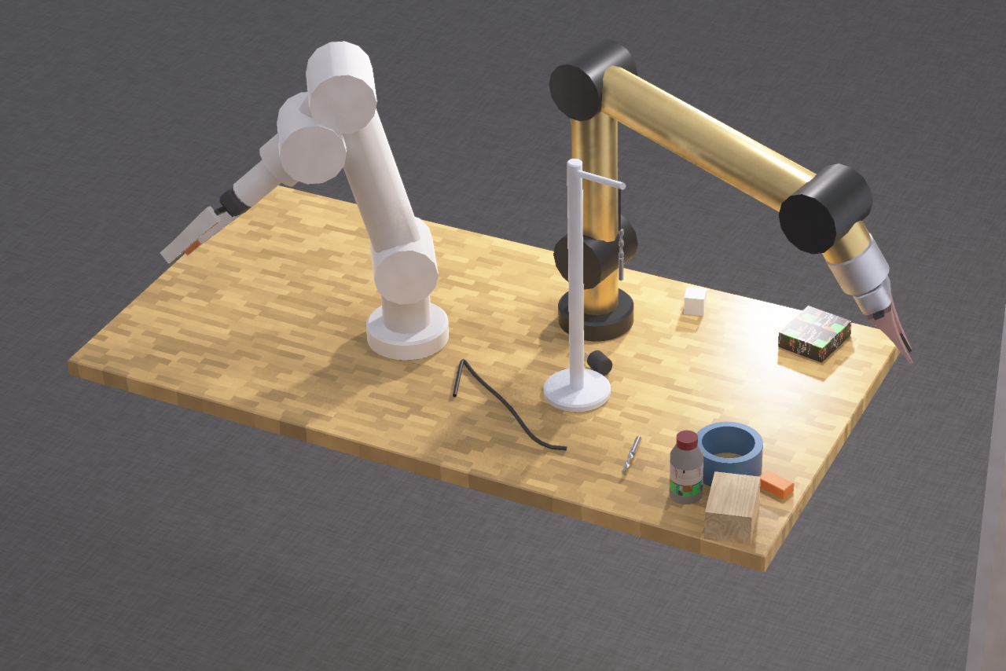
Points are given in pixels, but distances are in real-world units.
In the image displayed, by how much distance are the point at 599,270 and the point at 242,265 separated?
64.3cm

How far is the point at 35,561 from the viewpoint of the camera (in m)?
4.72

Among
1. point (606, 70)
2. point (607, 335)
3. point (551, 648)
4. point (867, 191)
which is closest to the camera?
point (867, 191)

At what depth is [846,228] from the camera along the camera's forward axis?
10.738 feet

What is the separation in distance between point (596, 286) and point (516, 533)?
1135mm

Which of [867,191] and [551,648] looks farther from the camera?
[551,648]

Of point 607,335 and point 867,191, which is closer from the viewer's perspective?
point 867,191

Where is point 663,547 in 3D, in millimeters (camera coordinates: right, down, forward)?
(312, 412, 4706)

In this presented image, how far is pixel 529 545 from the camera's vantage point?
15.486 ft

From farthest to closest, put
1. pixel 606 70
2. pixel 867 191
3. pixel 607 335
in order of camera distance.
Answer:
pixel 607 335
pixel 606 70
pixel 867 191

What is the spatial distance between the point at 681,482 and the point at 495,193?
2.51 m

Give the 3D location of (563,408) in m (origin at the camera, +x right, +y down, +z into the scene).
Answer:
(0.091, 0.109, 3.600)

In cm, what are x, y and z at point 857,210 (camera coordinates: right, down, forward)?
(48.1, -17.0, 328.4)

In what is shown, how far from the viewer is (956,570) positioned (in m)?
4.62

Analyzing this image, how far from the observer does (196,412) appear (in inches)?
201.30

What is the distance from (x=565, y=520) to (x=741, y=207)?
4.113ft

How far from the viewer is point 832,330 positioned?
3.71 m

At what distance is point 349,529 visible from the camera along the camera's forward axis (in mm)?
4777

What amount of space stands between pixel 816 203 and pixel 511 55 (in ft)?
10.63

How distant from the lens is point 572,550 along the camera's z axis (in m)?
4.71

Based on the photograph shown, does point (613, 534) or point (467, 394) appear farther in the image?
point (613, 534)

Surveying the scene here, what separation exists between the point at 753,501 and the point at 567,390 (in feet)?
1.34

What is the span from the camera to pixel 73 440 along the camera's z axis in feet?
16.55
